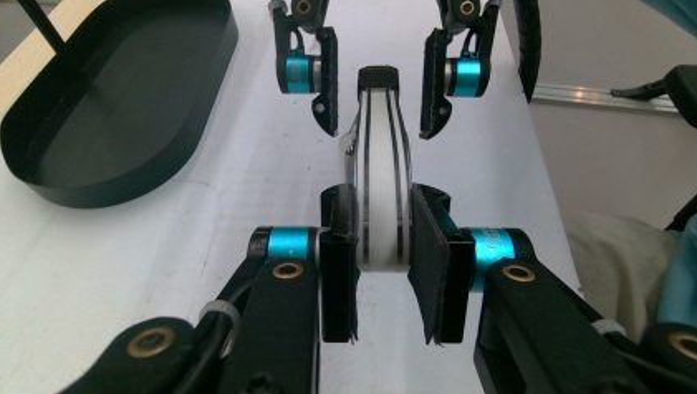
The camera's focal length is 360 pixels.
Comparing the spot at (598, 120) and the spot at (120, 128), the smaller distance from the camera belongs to the spot at (120, 128).
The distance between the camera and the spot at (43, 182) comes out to 296 mm.
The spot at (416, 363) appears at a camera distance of 221 mm.
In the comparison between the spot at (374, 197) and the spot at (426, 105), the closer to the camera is the spot at (374, 197).
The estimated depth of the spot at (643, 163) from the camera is 1120 mm.
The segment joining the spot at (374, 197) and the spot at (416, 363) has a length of 170 mm.
